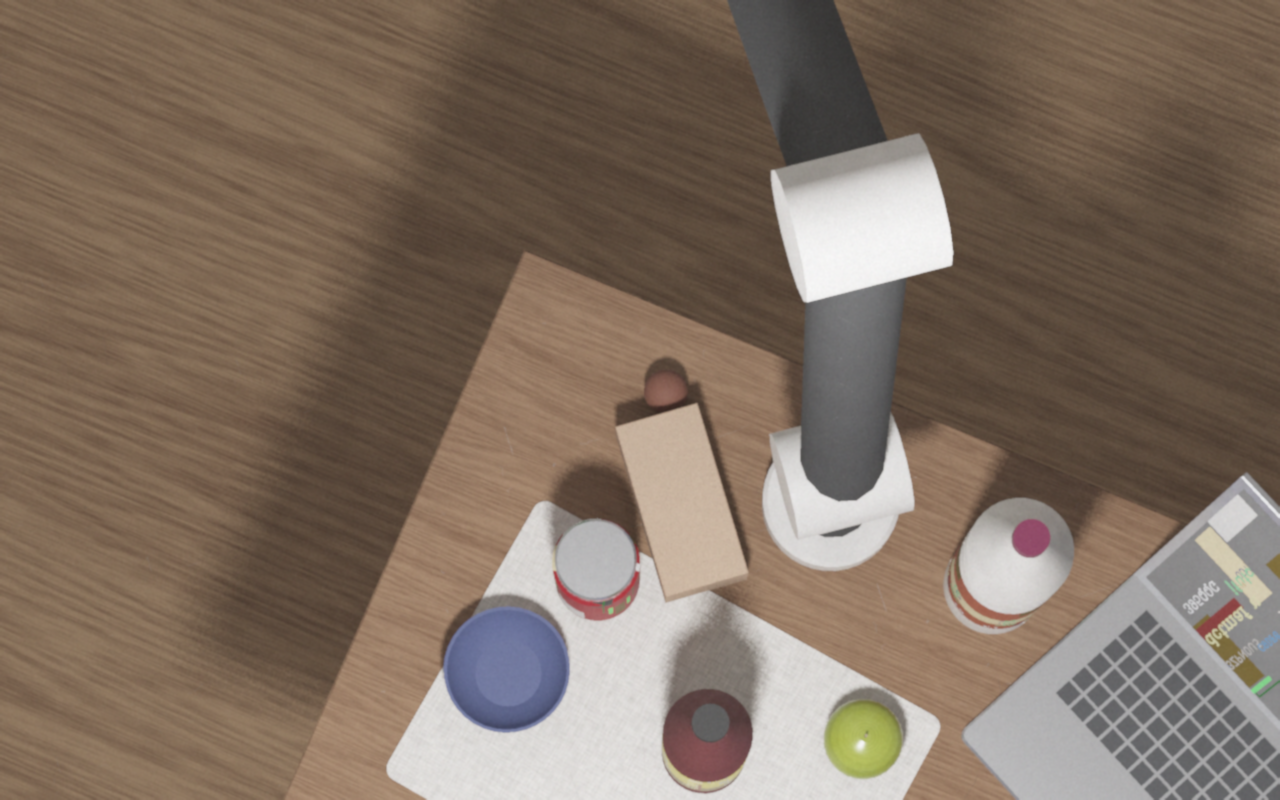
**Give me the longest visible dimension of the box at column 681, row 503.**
0.5 ft.

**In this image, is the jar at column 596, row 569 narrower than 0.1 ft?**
No.

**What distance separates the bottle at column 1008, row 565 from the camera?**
9.0 ft.

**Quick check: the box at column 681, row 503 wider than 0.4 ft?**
No.

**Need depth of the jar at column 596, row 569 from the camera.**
9.4 ft.

